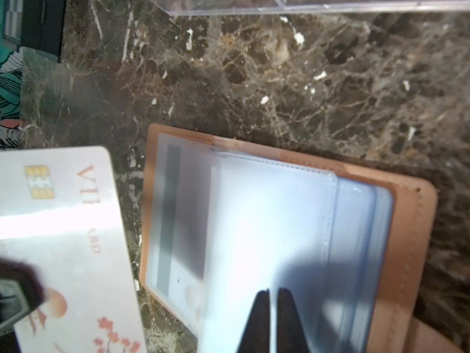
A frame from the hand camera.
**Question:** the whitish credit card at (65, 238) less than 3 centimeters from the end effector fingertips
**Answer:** no

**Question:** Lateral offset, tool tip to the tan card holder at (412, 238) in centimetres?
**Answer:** right by 4.5

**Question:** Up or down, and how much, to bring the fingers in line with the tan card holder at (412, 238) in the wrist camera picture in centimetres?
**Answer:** up by 3.3

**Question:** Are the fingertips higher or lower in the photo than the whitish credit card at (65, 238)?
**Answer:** lower

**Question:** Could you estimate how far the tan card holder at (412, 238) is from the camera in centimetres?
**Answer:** 7.6

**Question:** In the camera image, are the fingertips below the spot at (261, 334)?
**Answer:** no

